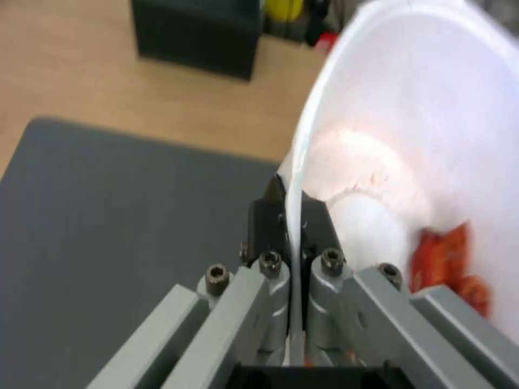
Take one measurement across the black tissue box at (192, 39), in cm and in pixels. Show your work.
Physical size: about 20.1 cm
Edges: (137, 39), (257, 39)
Size in pixels = 257 - 137 = 120 px
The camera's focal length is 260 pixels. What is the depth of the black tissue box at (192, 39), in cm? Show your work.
Depth = focal length * physical size / size in pixels = 260 * 20.1 / 120 = 43.5 cm
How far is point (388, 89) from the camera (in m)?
0.194
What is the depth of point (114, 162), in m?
0.374
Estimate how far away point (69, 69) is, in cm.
42.1
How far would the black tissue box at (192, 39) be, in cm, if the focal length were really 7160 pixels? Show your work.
Depth = focal length * physical size / size in pixels = 7160 * 20.1 / 120 = 1199.3 cm
